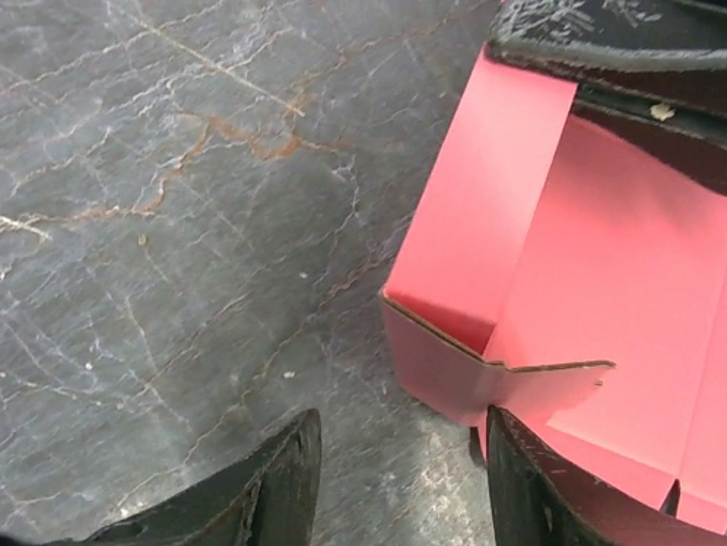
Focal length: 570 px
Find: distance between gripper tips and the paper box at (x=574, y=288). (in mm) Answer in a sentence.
Distance from the claw tips to the paper box is estimated at 94mm.
